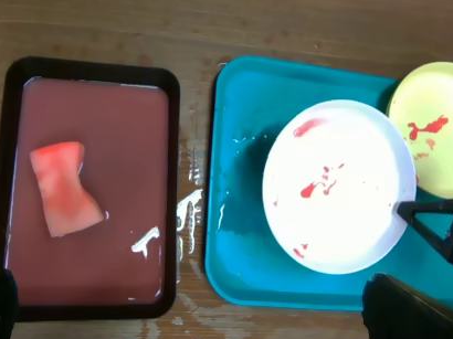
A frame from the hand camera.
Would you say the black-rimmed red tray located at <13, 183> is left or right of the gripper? left
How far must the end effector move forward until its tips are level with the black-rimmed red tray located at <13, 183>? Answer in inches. 10.6 in
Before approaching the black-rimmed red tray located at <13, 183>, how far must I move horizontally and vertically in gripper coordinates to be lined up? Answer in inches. left: 7.6 in, down: 4.8 in
